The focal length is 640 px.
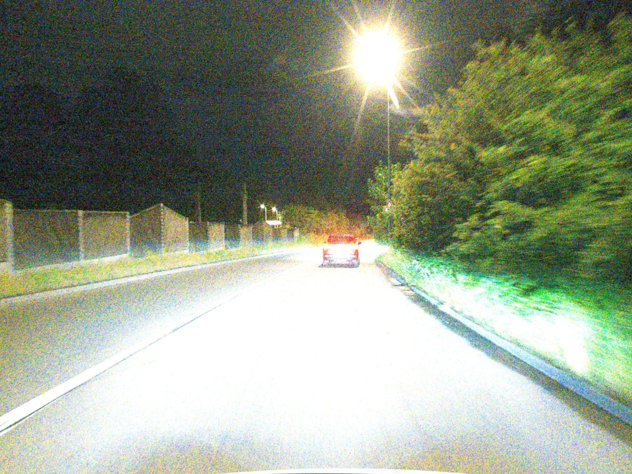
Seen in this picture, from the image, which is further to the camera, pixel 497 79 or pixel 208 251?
pixel 208 251

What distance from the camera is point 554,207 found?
26.2 feet

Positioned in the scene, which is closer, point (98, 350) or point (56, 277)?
point (98, 350)

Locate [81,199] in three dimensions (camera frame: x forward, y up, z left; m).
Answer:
(55.56, 3.14, 20.36)

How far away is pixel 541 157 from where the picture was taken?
8478 millimetres

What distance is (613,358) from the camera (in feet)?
19.8

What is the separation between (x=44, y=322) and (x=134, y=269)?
11778 mm

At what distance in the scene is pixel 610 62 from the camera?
33.5 feet

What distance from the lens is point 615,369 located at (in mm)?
5984

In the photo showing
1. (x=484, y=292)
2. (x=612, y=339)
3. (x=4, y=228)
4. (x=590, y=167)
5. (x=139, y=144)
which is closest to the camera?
(x=612, y=339)

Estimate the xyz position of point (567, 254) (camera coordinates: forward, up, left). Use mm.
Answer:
(8311, -217, -3273)

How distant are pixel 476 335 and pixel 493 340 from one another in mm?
622

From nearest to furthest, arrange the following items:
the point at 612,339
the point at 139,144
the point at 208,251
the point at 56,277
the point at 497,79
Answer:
the point at 612,339 < the point at 497,79 < the point at 56,277 < the point at 208,251 < the point at 139,144

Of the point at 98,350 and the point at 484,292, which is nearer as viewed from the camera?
the point at 98,350

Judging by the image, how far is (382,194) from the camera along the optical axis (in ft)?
152

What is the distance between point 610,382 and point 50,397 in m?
5.24

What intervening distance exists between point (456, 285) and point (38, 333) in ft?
24.4

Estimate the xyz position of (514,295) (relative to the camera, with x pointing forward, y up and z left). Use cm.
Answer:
(1091, -95, -339)

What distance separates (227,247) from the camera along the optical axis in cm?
4033

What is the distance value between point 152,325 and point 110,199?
2261 inches

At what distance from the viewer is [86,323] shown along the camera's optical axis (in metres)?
11.0

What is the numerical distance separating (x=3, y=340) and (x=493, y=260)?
290 inches

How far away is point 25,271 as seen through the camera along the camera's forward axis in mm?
16523
